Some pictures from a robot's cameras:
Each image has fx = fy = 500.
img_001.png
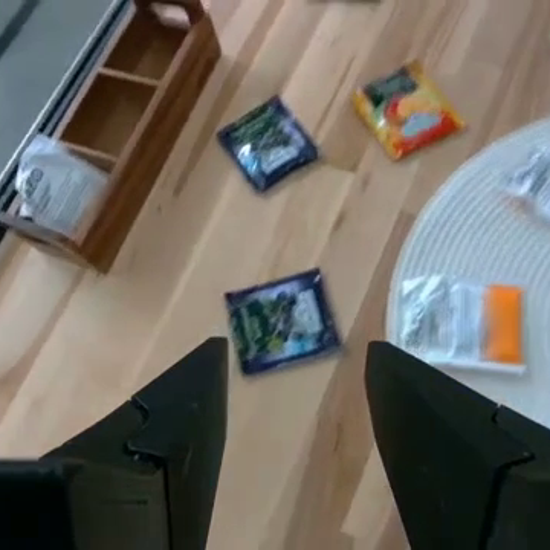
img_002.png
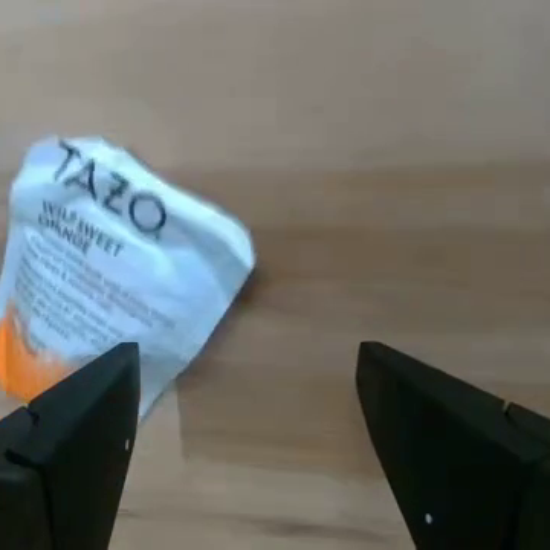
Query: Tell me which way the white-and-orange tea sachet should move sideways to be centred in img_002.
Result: Right
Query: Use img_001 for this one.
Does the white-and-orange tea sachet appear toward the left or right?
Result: Right
